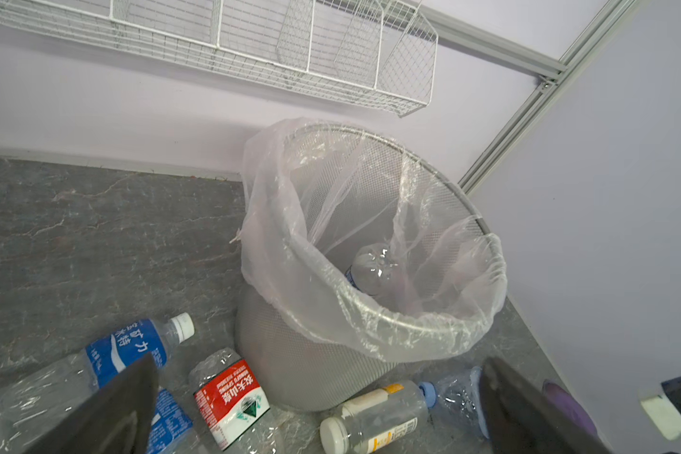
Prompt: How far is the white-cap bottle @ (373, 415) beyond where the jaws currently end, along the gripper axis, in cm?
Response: 18.9

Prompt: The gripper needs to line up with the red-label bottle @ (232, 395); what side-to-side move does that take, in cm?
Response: left: 8.5

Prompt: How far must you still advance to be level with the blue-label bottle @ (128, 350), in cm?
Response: 19.0

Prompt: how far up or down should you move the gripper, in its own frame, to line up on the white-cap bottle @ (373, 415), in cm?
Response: down: 33.1

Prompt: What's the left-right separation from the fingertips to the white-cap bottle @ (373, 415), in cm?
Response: right: 8.5

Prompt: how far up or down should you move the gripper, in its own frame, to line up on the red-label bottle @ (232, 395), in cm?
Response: down: 26.7

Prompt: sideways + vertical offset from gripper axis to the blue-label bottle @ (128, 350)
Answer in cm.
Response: left: 19.9, down: 21.7

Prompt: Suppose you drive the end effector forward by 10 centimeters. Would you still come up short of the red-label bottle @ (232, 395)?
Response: Yes.

